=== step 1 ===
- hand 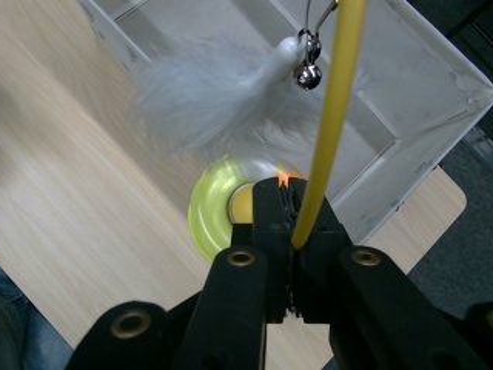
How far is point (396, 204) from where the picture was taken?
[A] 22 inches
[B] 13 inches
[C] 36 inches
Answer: [B] 13 inches
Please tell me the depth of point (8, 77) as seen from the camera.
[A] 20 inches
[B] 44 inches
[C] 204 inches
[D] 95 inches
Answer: [A] 20 inches
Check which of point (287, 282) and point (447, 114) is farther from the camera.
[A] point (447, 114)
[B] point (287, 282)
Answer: [A] point (447, 114)
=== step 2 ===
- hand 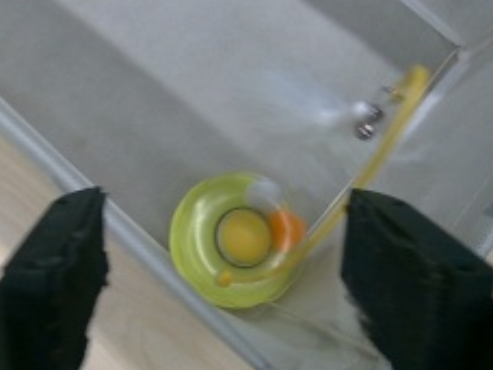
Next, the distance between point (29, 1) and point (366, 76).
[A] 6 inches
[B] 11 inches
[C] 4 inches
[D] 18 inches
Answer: [B] 11 inches
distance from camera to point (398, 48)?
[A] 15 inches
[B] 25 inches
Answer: [A] 15 inches
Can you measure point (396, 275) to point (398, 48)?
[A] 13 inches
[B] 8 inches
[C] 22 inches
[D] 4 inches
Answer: [A] 13 inches
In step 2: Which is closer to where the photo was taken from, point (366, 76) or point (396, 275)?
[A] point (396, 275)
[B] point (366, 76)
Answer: [A] point (396, 275)
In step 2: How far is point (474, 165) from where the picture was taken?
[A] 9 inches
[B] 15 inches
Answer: [A] 9 inches
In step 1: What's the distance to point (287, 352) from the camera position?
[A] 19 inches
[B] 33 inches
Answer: [A] 19 inches
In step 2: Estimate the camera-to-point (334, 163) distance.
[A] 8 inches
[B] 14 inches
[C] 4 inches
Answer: [B] 14 inches
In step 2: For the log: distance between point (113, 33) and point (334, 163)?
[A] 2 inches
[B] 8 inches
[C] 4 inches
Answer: [B] 8 inches
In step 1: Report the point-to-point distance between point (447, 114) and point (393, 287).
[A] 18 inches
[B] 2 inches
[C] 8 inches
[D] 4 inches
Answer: [A] 18 inches
